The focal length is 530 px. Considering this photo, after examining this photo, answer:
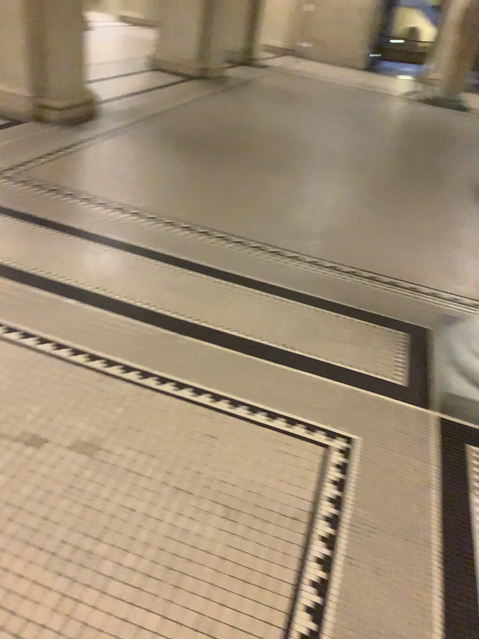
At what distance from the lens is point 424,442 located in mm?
2107

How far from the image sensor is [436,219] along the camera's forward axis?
4520 mm

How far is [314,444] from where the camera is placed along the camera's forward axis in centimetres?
200

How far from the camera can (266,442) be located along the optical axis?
6.49ft

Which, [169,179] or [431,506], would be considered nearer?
[431,506]

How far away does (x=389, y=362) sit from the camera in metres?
2.54

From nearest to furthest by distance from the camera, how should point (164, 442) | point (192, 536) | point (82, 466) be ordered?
point (192, 536), point (82, 466), point (164, 442)

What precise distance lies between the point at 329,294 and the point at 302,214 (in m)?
1.21

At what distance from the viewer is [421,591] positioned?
61.0 inches

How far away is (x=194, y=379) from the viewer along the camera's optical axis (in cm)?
221

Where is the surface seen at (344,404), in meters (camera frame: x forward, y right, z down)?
(2.22, 0.44, 0.38)

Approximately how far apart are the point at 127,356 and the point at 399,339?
1.39 metres

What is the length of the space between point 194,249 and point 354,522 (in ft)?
6.50

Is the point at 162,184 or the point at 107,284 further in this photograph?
the point at 162,184

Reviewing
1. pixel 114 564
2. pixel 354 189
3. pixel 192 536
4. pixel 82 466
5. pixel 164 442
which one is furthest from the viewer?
pixel 354 189

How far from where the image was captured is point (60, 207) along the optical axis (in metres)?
3.52

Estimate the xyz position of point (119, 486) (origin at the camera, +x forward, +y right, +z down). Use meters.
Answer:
(1.70, -0.38, 0.56)

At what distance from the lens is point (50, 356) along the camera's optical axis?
2.20 meters

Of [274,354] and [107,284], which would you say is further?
[107,284]

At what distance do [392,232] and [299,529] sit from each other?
9.51ft

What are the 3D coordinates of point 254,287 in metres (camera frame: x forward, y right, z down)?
(2.97, 0.09, -0.14)

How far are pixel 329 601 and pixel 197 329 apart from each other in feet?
4.43

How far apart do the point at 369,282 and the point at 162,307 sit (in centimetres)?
133
